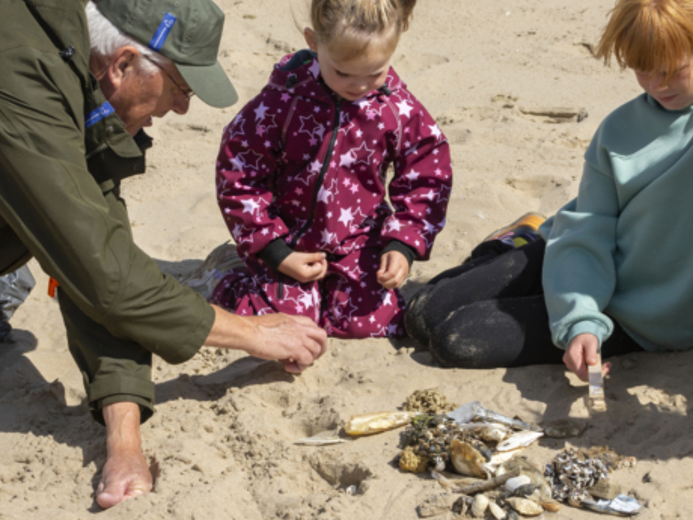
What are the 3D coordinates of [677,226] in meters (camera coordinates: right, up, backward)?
(1.01, 0.10, -2.75)

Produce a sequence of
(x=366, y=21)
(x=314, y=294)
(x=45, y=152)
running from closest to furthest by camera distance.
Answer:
(x=45, y=152) < (x=366, y=21) < (x=314, y=294)

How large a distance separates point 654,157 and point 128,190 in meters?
2.55

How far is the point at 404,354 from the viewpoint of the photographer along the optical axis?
10.2 ft

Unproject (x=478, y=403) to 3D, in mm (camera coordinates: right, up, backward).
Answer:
(378, -410, -2625)

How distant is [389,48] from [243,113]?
0.59 metres

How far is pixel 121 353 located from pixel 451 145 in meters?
2.34

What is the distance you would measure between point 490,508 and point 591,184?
120 cm

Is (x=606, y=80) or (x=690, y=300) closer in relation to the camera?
(x=690, y=300)

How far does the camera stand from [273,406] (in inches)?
111

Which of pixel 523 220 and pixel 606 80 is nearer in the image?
pixel 523 220

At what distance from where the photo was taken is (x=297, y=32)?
20.0 ft

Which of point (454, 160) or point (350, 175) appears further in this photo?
point (454, 160)

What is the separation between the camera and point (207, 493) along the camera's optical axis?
236 centimetres

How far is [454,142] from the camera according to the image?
14.9ft

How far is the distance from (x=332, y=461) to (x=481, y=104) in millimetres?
2963

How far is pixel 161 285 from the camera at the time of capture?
8.19 feet

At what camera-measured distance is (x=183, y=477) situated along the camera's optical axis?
2.44 m

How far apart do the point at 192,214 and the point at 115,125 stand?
1706 mm

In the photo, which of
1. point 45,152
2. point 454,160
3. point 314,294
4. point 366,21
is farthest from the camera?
point 454,160

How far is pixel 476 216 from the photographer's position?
392cm

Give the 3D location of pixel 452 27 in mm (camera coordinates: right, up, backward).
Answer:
(729, 1593, -6242)

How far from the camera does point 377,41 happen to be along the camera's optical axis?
2.76 meters
